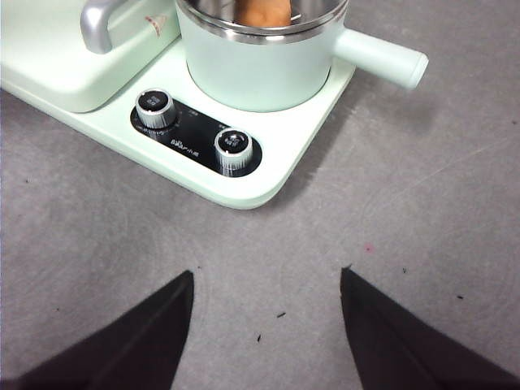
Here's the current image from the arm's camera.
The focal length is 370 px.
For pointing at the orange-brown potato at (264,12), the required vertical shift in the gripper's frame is up.
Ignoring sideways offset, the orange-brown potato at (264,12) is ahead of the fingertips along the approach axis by 24.9 cm.
